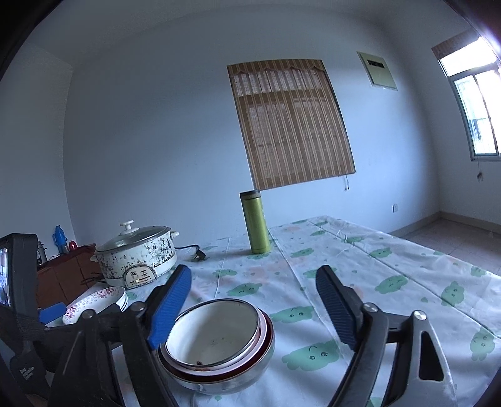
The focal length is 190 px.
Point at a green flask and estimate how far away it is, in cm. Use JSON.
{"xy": [251, 198], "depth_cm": 54.7}
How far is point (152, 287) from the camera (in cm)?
43.5
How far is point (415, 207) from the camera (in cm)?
201.1
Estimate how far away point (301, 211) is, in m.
1.97
